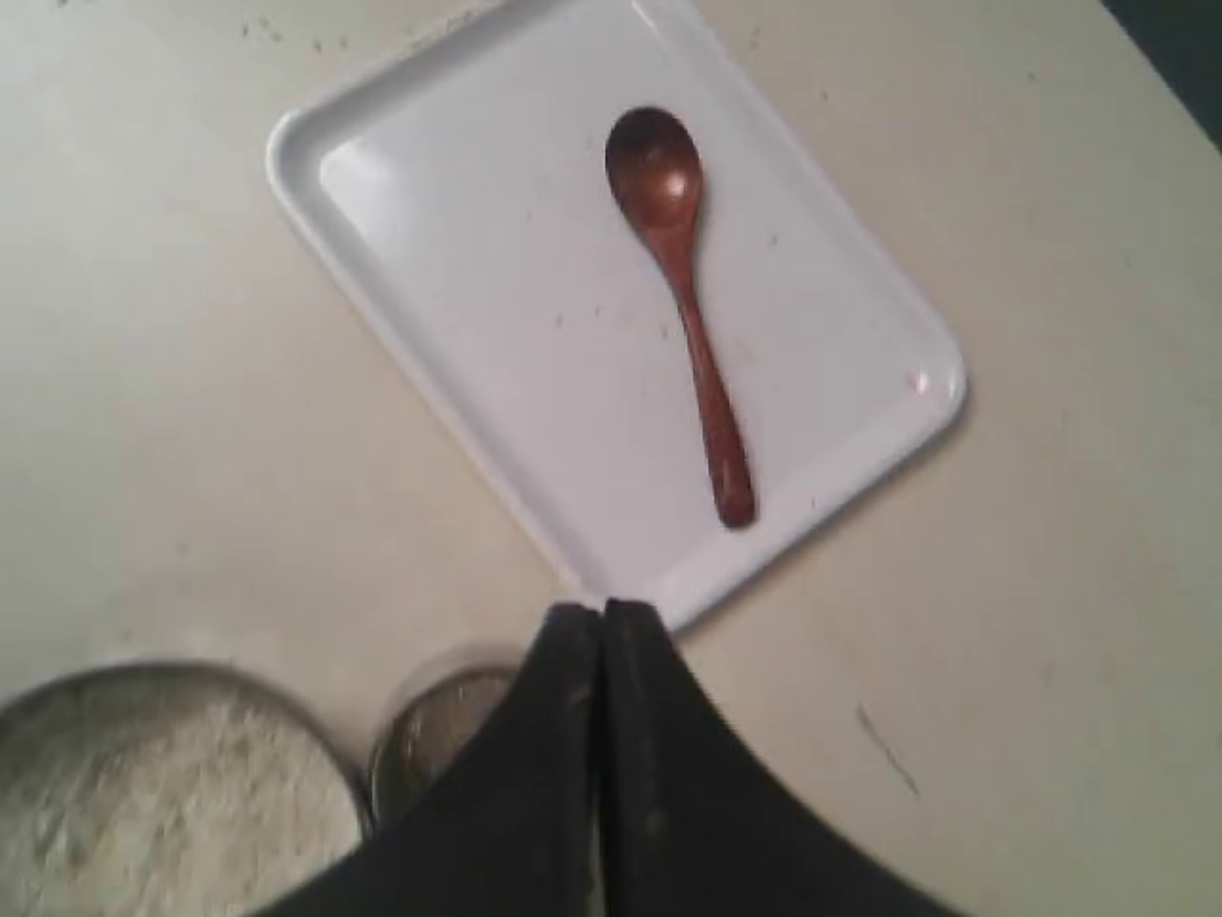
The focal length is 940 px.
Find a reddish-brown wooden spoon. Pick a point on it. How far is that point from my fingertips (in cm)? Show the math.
Where the fingertips would meet: pixel (603, 674), depth ≈ 12.0 cm
Reddish-brown wooden spoon: pixel (686, 308), depth ≈ 38.2 cm
Forward = object depth - fingertip depth = 38.2 - 12.0 = 26.2 cm
Right of the fingertips ≈ 3.3 cm
Down from the fingertips ≈ -7.9 cm
Distance = sqrt(forward^2 + right^2 + down^2) = sqrt(26.2^2 + 3.3^2 + (-7.9)^2) = 27.6 cm
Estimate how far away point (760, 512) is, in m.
0.376
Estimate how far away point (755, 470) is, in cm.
38.0
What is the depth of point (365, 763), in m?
0.342
